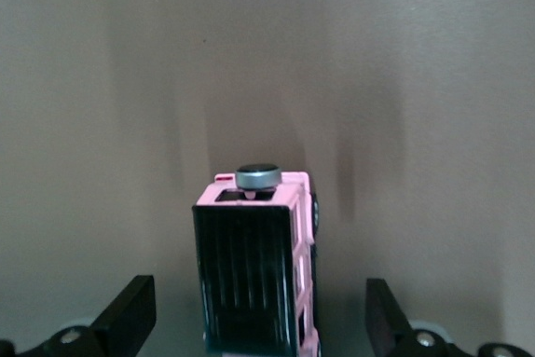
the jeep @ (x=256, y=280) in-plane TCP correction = Left by 0 cm / up by 1 cm
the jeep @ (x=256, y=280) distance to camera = 15 cm
